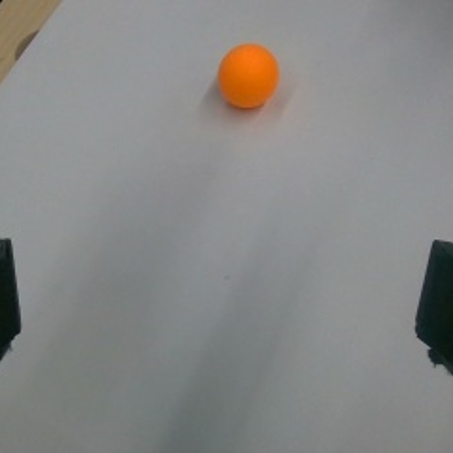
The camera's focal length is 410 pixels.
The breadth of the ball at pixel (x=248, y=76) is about 3.9 cm.
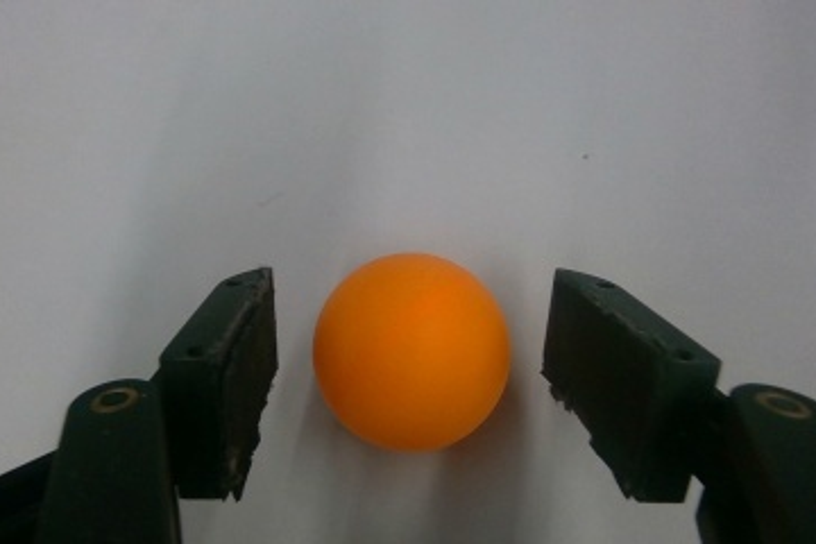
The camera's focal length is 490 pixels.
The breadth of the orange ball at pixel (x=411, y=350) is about 4.0 cm.
